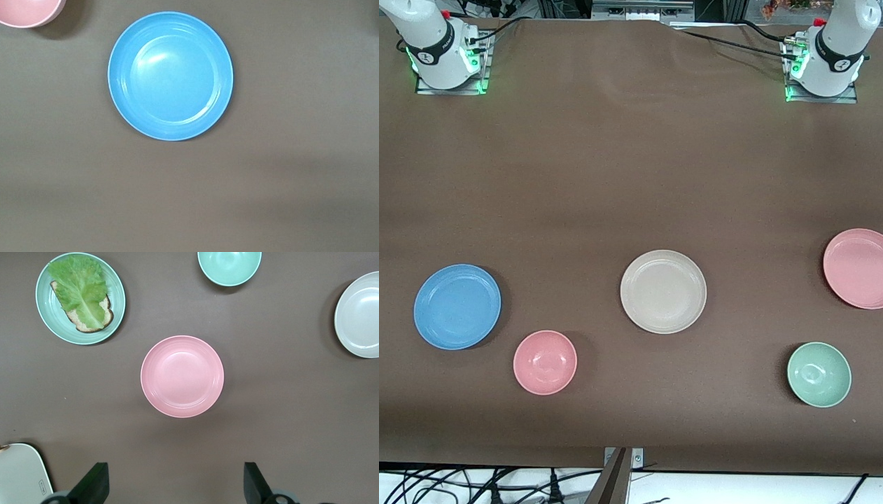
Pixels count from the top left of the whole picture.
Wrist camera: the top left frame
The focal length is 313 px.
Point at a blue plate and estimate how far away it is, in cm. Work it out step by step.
Location: (172, 75)
Edges: (125, 30), (216, 122)
Size in the image = √((216 − 125)² + (122 − 30)²) = 129 px
Actual size ≈ 20.3 cm
Distance from the camera = focal length × actual size / size in the image = 313 × 20.3 / 129 = 49.3 cm
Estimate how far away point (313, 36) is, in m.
0.51
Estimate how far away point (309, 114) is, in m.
0.54
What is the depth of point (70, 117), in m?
0.53
